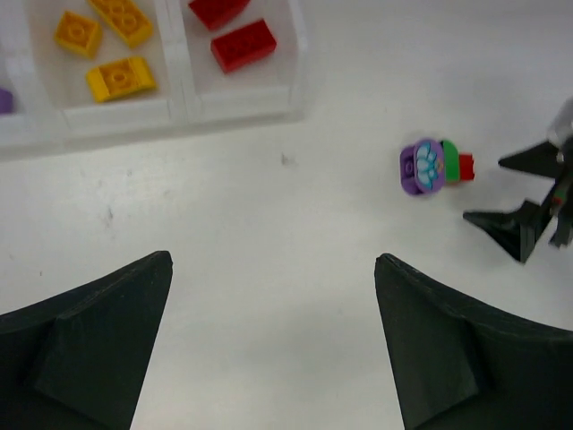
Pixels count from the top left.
Query: What distance lies between the yellow brick located at (78, 33) and the tips of the gripper?
Result: 0.340 meters away.
